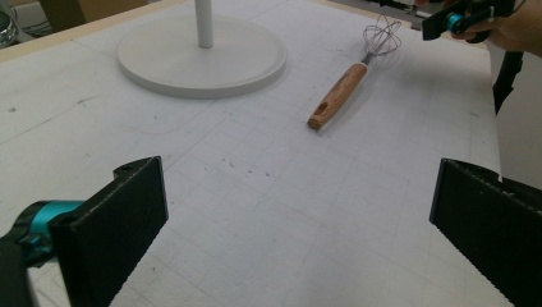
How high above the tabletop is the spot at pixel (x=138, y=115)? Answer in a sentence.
It's 0.000 m up.
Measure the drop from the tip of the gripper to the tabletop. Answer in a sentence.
The drop is 0.089 m.
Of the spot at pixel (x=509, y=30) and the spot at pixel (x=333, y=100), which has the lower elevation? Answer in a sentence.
It's the spot at pixel (x=333, y=100).
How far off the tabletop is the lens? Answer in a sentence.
The camera is at 0.173 m.
